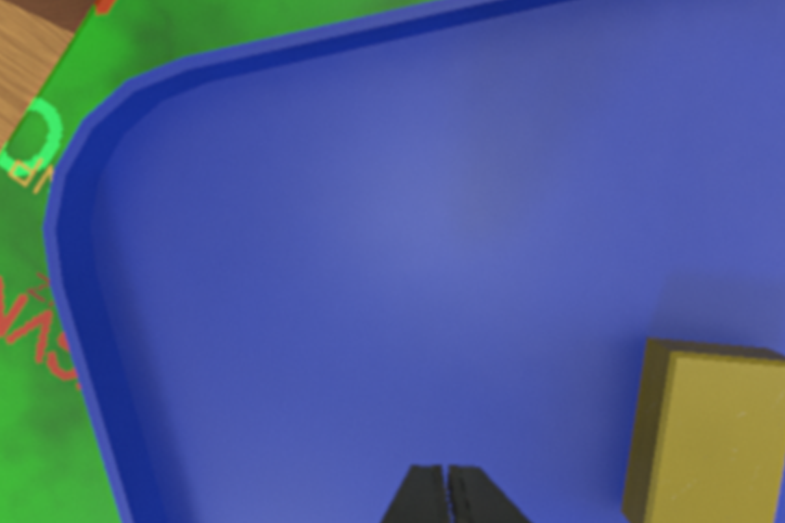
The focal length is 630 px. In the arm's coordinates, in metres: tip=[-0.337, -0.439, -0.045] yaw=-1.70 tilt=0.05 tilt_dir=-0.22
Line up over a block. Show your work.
Block: pixel (710, 443)
Where the gripper would land: (430, 404)
Gap right in the image ≈ 0.059 m
Gap up in the image ≈ -0.002 m
Image right, in the arm's axes = (cos(yaw), sin(yaw)) = (cos(-1.70), sin(-1.70)) = (-0.129, -0.992)
Image up, in the arm's axes = (-sin(yaw), cos(yaw)) = (0.992, -0.129)
Move = gap right × image right + gap up × image up = 0.059 × (-0.129, -0.992) + (-0.002) × (0.992, -0.129) = (-0.010, -0.058) m
New position = tip + move = (-0.337, -0.439) + (-0.010, -0.058) = (-0.347, -0.497) m
Distance to move = √((-0.010)² + (-0.058)²) = 0.059 m
Already lined up (within 0.02 m)? 0.059 ≥ 0.02, so no
